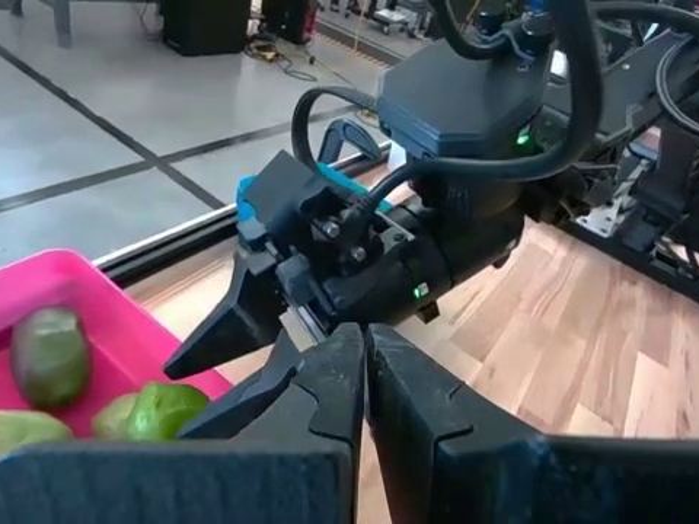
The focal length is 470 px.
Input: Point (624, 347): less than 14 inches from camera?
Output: no
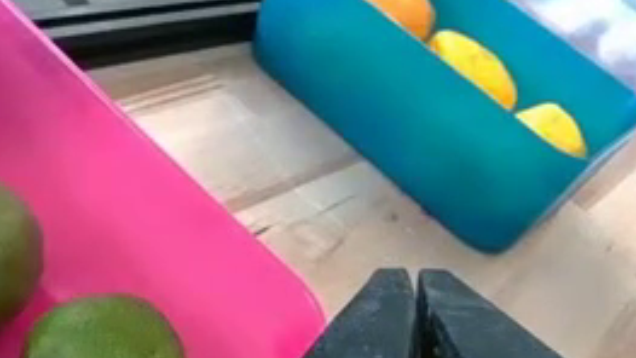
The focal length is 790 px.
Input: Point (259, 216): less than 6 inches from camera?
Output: no
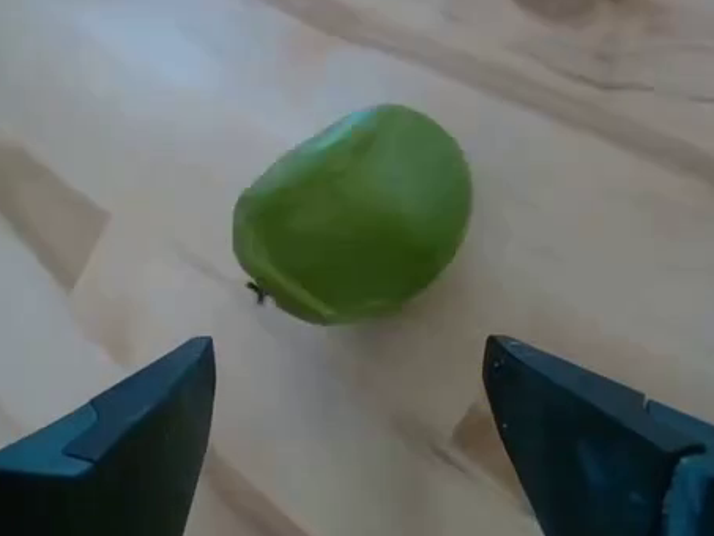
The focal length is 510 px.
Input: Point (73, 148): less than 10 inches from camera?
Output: yes
